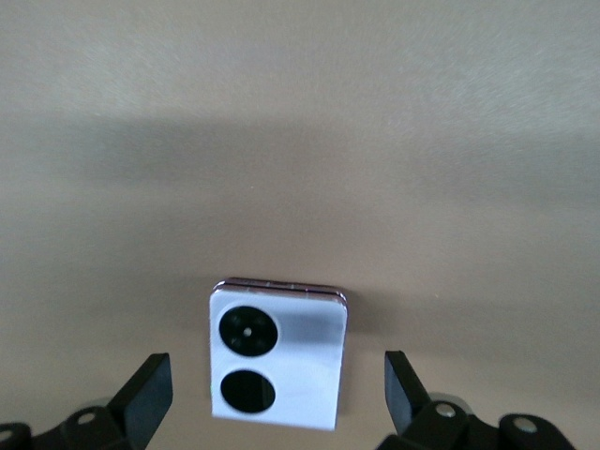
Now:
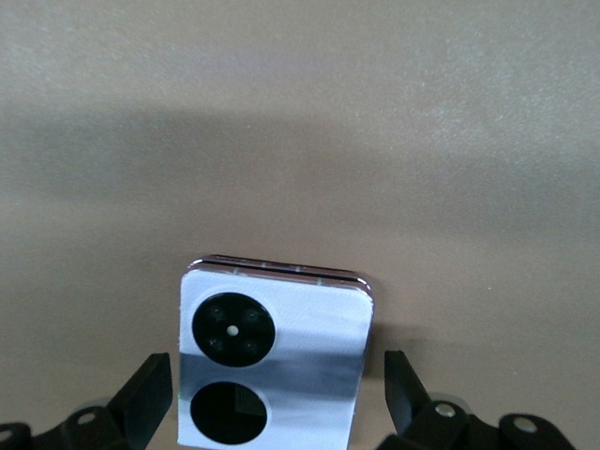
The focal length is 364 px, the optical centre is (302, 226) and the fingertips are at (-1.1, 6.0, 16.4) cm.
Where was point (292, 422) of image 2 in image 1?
[294, 397]
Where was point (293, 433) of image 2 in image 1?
[295, 405]
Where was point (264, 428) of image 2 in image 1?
[274, 402]
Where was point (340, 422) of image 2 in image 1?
[329, 397]
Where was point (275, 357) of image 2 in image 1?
[279, 350]
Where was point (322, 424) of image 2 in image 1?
[316, 399]
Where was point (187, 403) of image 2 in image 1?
[217, 385]
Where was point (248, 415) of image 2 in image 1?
[262, 392]
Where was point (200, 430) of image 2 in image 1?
[228, 404]
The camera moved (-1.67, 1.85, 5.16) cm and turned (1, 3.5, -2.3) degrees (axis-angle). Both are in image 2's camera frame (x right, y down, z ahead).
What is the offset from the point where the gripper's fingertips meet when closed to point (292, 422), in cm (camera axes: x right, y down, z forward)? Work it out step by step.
In image 1: (294, 397)
Lens distortion: small
Without the rotation = (294, 397) rotated by (-1, -3.5, 2.3) degrees = (264, 405)
Disparity in x = 264 - 292 = -28 px
Pixels from centre = 264 - 302 = -38 px
Depth = (focal length · move right - pixels from centre · move ahead) / disparity = (364 · (-1.67) - (-38) · 5.16) / (-28) = (-607.88 - (-196.08)) / (-28) = -411.8 / (-28) = 14.7 cm
Right of the camera = (x - centre x) · depth / focal length = (292 - 302) · 14.7 / 364 = -0.4 cm
Down from the camera = (y - centre y) · depth / focal length = (422 - 226) · 14.7 / 364 = 7.9 cm
From the fingertips = (right, down, depth) - fingertips = (-0.4, 7.9, 14.7) - (-1.1, 6.0, 16.4) = (0.7, 1.9, -1.7) cm
Between the fingers? no
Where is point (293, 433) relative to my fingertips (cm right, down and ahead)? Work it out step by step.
In image 1: (295, 405)
Lens distortion: small
Without the rotation = (295, 405) rotated by (-1, -3.5, 2.3) degrees = (265, 413)
Disparity in x = 265 - 293 = -28 px
Pixels from centre = 265 - 302 = -37 px
Depth = (focal length · move right - pixels from centre · move ahead) / disparity = (364 · (-1.67) - (-37) · 5.16) / (-28) = (-607.88 - (-190.92)) / (-28) = -416.96 / (-28) = 14.9 cm
Right of the camera = (x - centre x) · depth / focal length = (293 - 302) · 14.9 / 364 = -0.4 cm
Down from the camera = (y - centre y) · depth / focal length = (433 - 226) · 14.9 / 364 = 8.5 cm
From the fingertips = (right, down, depth) - fingertips = (-0.4, 8.5, 14.9) - (-1.1, 6.0, 16.4) = (0.7, 2.5, -1.5) cm
Between the fingers? no
